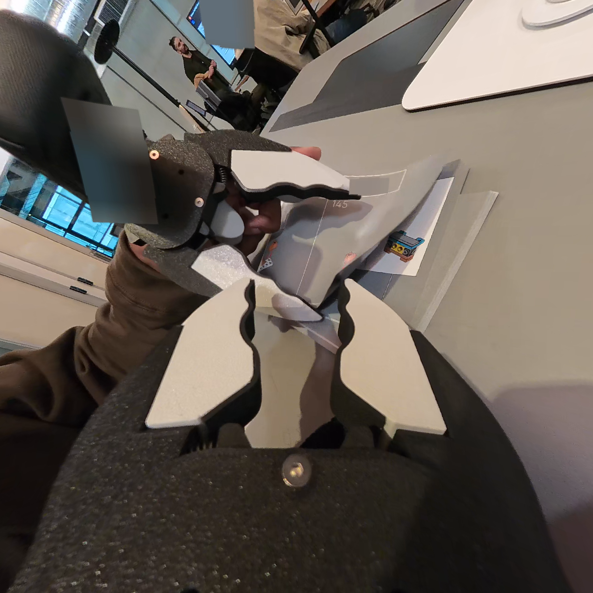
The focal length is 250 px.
[INFO] measured depth of the point at (46, 254) (metres): 2.998
[INFO] the point at (393, 17) range from camera (metres): 0.357
[INFO] the point at (154, 47) distance to camera (metres): 4.386
[INFO] the point at (29, 233) or the point at (323, 304) nearer camera: point at (323, 304)
[INFO] far object the point at (133, 347) vs the point at (304, 100): point at (304, 100)
[INFO] Distance (the point at (304, 100), the point at (133, 347)) (metres): 0.542
[INFO] the point at (29, 233) to the point at (46, 254) dist (metres): 0.472
